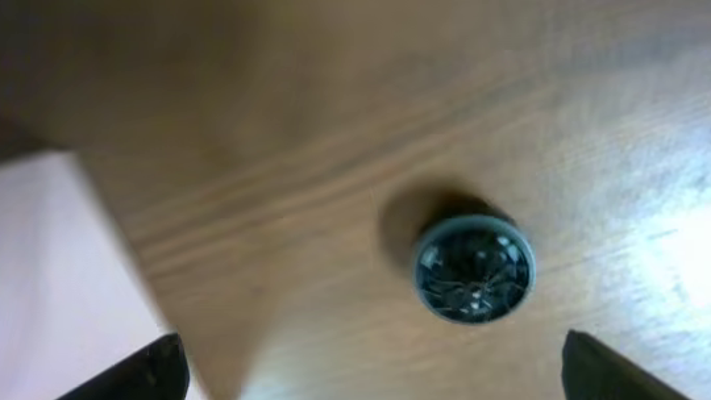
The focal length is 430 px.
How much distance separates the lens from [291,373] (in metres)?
0.242

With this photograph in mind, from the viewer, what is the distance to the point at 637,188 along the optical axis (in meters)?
0.180

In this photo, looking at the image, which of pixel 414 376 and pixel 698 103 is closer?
pixel 698 103

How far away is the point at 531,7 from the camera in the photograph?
0.163 m

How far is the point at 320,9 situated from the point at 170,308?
6.95 inches

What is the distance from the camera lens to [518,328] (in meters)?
0.211

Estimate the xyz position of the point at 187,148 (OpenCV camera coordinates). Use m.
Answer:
(-0.080, -0.025, 0.205)

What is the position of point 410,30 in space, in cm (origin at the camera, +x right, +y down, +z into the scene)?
(2.2, -6.9, 17.2)

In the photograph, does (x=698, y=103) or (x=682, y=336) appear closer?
(x=698, y=103)

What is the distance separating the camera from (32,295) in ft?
0.823

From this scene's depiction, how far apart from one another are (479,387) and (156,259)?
0.186 meters

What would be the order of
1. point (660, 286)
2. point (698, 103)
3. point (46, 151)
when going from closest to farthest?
point (698, 103), point (660, 286), point (46, 151)

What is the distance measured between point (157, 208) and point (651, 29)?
0.232 metres

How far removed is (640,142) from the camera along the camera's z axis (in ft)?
0.569

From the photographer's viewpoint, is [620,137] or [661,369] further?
[661,369]

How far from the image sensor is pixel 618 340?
20.5 centimetres

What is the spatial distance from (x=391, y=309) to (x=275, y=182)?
87 mm

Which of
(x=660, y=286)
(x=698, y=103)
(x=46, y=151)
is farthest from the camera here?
(x=46, y=151)

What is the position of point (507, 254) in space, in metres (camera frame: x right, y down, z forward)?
(0.062, 0.022, 0.174)

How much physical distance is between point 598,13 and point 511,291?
0.114 m

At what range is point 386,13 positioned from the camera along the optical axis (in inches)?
6.75

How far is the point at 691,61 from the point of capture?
0.161 metres

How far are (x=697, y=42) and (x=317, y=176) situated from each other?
0.161 meters
